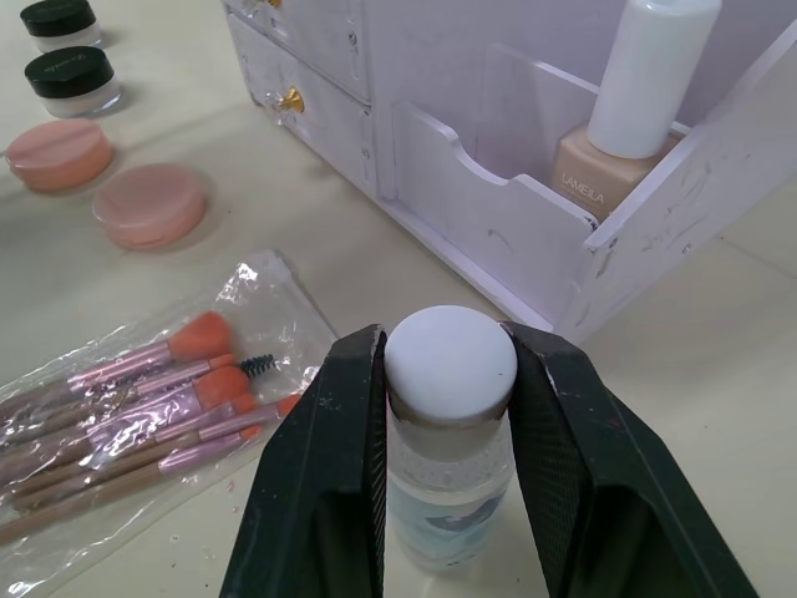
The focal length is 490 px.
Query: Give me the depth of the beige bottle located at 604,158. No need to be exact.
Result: 16 centimetres.
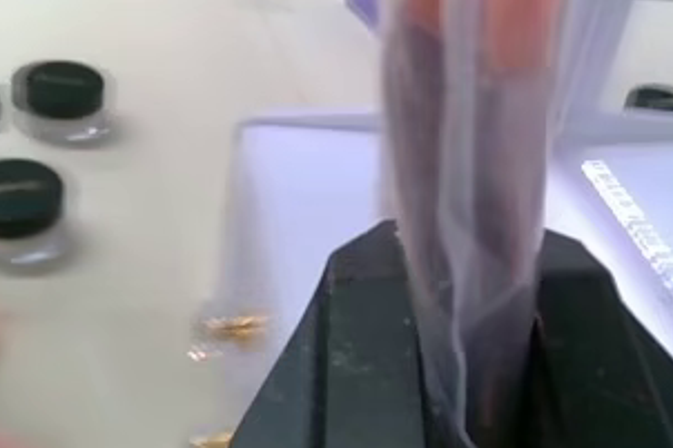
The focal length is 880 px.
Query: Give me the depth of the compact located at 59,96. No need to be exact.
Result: 50 centimetres.
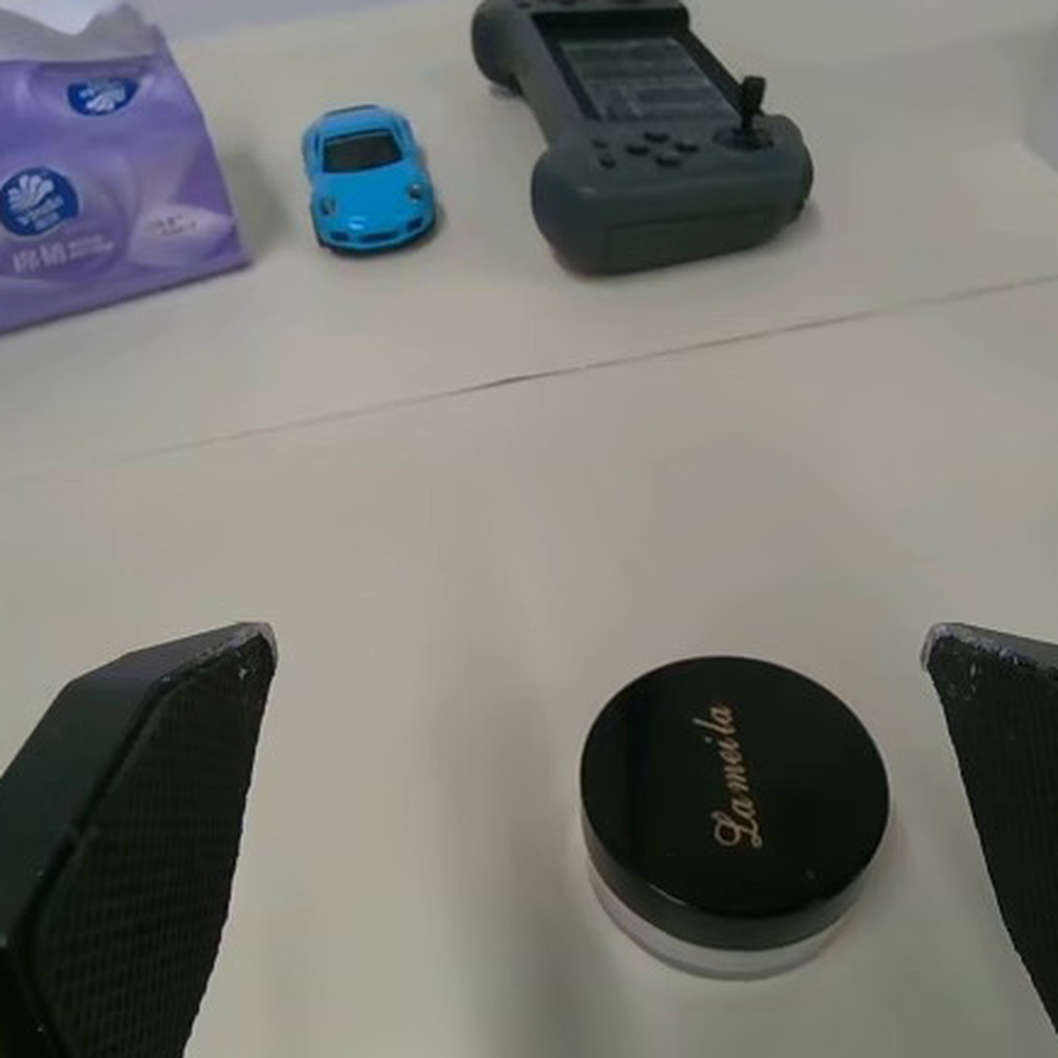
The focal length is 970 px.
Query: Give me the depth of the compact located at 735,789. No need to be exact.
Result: 16 centimetres.
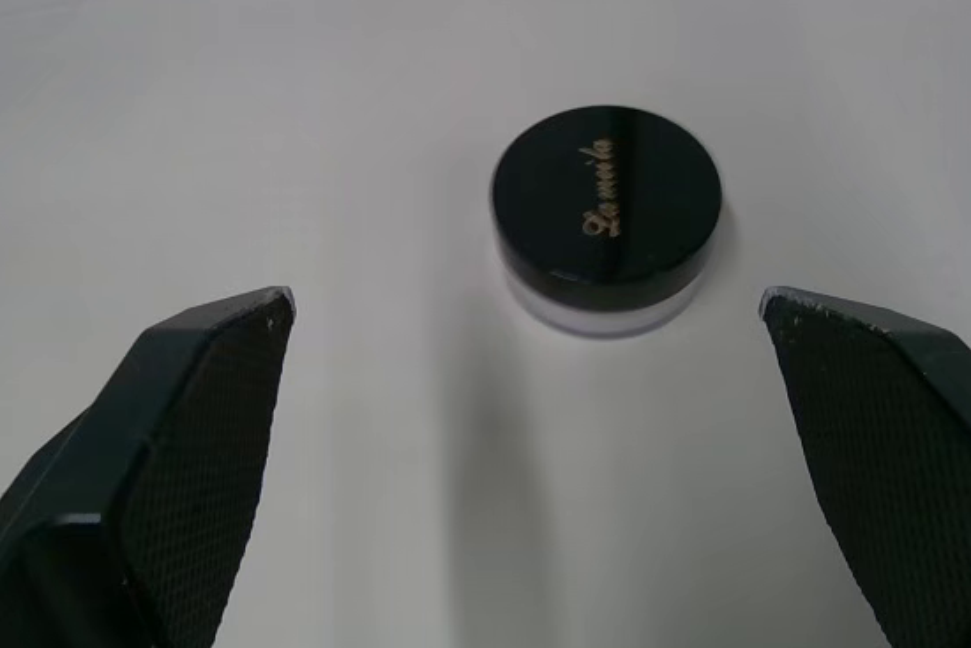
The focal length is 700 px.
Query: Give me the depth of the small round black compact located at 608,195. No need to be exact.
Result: 16 centimetres.
